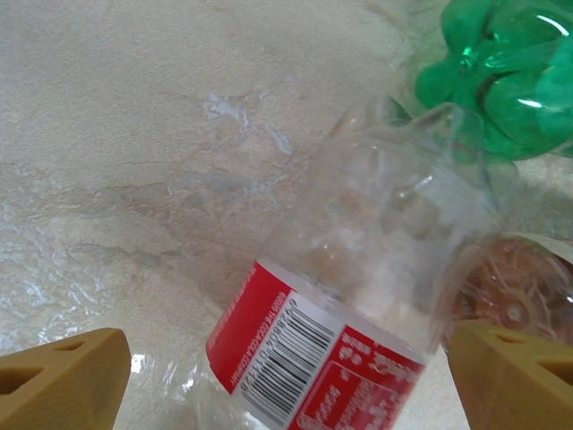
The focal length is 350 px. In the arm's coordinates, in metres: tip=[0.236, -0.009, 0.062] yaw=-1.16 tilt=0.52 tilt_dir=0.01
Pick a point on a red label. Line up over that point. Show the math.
Red label: pixel (358, 381)
Where the gripper would land: (285, 340)
Gap right in the picture ≈ 0.016 m
Gap up in the picture ≈ -0.008 m
Picture right, in the arm's axes = (cos(yaw), sin(yaw)) = (cos(-1.16), sin(-1.16)) = (0.399, -0.917)
Picture up, in the arm's axes = (-sin(yaw), cos(yaw)) = (0.917, 0.399)
Move = gap right * picture right + gap up * picture up = 0.016 * (0.399, -0.917) + (-0.008) * (0.917, 0.399) = (-0.001, -0.018) m
New position = tip + move = (0.236, -0.009) + (-0.001, -0.018) = (0.235, -0.027) m
Distance to move = sqrt((-0.001)^2 + (-0.018)^2) = 0.018 m
Lined up to begin with (within 0.02 m)? 0.018 < 0.02, so yes
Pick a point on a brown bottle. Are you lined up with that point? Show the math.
Brown bottle: pixel (519, 287)
Where the gripper would land: (285, 340)
Gap right in the picture ≈ 0.081 m
Gap up in the picture ≈ 0.010 m
Picture right, in the arm's axes = (cos(yaw), sin(yaw)) = (cos(-1.16), sin(-1.16)) = (0.399, -0.917)
Picture up, in the arm's axes = (-sin(yaw), cos(yaw)) = (0.917, 0.399)
Move = gap right * picture right + gap up * picture up = 0.081 * (0.399, -0.917) + 0.010 * (0.917, 0.399) = (0.041, -0.070) m
New position = tip + move = (0.236, -0.009) + (0.041, -0.070) = (0.277, -0.079) m
Distance to move = sqrt(0.041^2 + (-0.070)^2) = 0.081 m
Lined up (within 0.02 m)? 0.081 >= 0.02, so no
